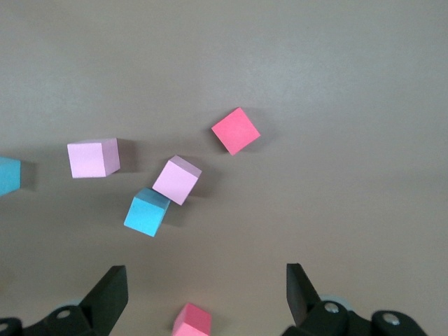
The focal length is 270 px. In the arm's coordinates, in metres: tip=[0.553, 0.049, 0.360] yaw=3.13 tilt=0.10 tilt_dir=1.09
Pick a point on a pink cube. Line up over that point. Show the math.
Pink cube: pixel (179, 175)
Going straight down, the gripper lands at: (226, 161)
Gap right in the image ~ -0.079 m
Gap up in the image ~ -0.013 m
Image right, in the arm's axes = (cos(yaw), sin(yaw)) = (cos(3.13), sin(3.13)) = (-1.000, 0.012)
Image up, in the arm's axes = (-sin(yaw), cos(yaw)) = (-0.012, -1.000)
Move = gap right * image right + gap up * image up = -0.079 * (-1.000, 0.012) + (-0.013) * (-0.012, -1.000) = (0.079, 0.012) m
Target = tip + move = (0.553, 0.049) + (0.079, 0.012) = (0.632, 0.061) m
Distance to move = sqrt(0.079**2 + 0.012**2) = 0.080 m
Lined up already (within 0.02 m)? 0.080 >= 0.02, so no
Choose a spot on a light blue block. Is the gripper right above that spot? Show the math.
Light blue block: pixel (148, 208)
Going straight down, the gripper lands at: (226, 161)
Gap right in the image ~ -0.137 m
Gap up in the image ~ -0.073 m
Image right, in the arm's axes = (cos(yaw), sin(yaw)) = (cos(3.13), sin(3.13)) = (-1.000, 0.012)
Image up, in the arm's axes = (-sin(yaw), cos(yaw)) = (-0.012, -1.000)
Move = gap right * image right + gap up * image up = -0.137 * (-1.000, 0.012) + (-0.073) * (-0.012, -1.000) = (0.138, 0.071) m
Target = tip + move = (0.553, 0.049) + (0.138, 0.071) = (0.691, 0.120) m
Distance to move = sqrt(0.138**2 + 0.071**2) = 0.155 m
Lined up (within 0.02 m)? 0.155 >= 0.02, so no
